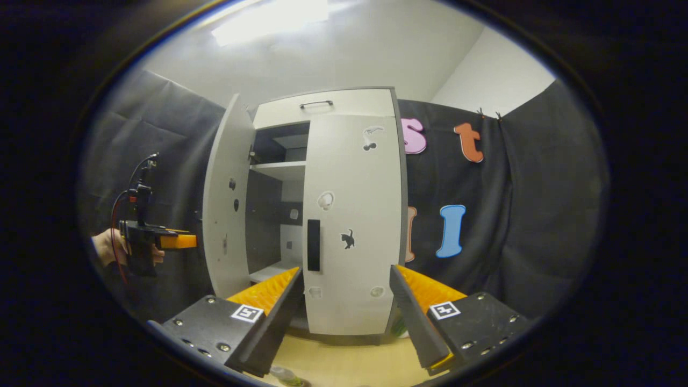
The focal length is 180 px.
Prompt: Estimate the real-world distance between the point at (308, 195) and the white cabinet at (322, 107).
Response: 334 mm

Prompt: Which of the point at (240, 259) and the point at (420, 188) is at the greater distance from the camera?
Response: the point at (420, 188)

Prompt: What's the distance to the point at (379, 169) from the camera position?
Response: 433 mm

Prompt: Which is closer to the camera if you compare the white cabinet at (322, 107) and the point at (478, 266)?
Response: the white cabinet at (322, 107)

Prompt: Give the depth of the point at (308, 195) relative to the camera.
Response: 446 mm

Prompt: How far into the scene is the point at (482, 159), counting from the camera?
Response: 717 mm

Prompt: What's the distance to the point at (331, 308) from the camera position?
Response: 402 mm

Prompt: Give an estimate of the distance between the point at (482, 159) and the point at (240, 259).
Response: 1235 mm

